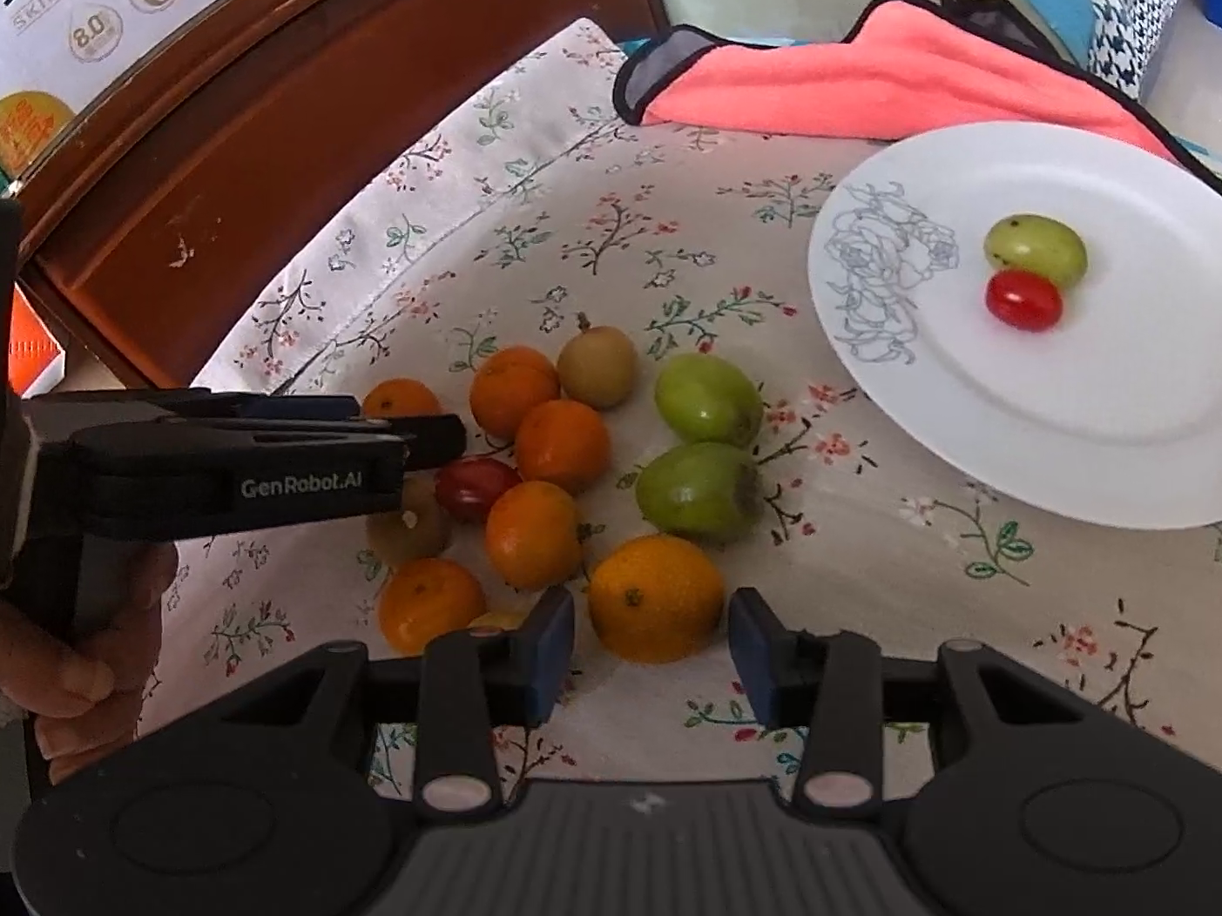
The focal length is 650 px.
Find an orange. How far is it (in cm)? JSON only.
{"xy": [656, 597], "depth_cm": 15.3}
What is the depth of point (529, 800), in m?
0.055
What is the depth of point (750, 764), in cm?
14.8
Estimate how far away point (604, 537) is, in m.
0.196
